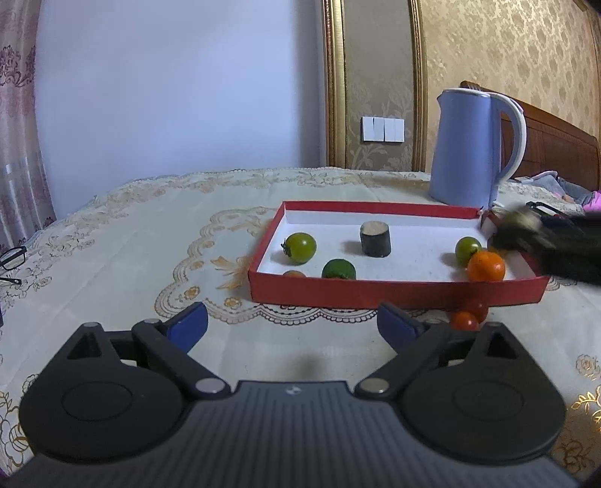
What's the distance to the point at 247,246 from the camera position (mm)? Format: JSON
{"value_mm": 346}
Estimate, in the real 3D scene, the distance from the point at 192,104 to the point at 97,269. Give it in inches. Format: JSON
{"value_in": 31}
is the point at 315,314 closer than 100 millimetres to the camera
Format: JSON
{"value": false}
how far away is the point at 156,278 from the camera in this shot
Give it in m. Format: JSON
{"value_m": 0.28}
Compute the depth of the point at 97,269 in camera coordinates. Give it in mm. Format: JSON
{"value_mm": 300}
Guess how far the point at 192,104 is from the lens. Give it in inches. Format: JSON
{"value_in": 35}
